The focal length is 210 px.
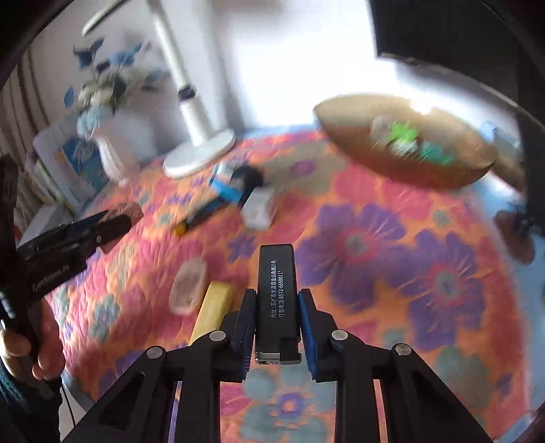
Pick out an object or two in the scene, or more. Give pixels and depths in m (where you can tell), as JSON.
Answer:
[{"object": "bowl", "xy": [408, 160]}, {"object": "white charger block", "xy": [260, 208], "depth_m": 0.203}, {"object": "yellow bar", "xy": [213, 312], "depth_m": 0.151}, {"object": "blue stick", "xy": [226, 194], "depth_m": 0.244}, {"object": "black rectangular case", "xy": [276, 289], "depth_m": 0.114}]

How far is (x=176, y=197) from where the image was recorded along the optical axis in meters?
0.293

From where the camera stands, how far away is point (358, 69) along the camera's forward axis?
0.298 meters

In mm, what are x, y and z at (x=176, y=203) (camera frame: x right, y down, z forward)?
(-144, -56, 282)

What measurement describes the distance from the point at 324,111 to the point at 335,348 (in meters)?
0.324

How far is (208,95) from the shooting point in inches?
14.86

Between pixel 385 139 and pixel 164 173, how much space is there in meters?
0.408

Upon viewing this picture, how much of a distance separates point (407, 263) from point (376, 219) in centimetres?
5.9

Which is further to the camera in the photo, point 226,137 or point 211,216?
point 226,137

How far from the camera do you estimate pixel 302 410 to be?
0.344 ft

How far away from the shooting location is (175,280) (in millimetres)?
185

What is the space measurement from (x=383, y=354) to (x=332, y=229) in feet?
0.485

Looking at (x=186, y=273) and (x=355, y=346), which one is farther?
(x=186, y=273)

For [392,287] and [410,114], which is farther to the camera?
[410,114]

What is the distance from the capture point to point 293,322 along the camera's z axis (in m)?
0.097

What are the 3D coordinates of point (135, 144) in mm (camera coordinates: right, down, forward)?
(-412, -285, 474)

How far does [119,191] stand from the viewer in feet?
1.212

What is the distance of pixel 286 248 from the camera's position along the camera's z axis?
0.448 ft
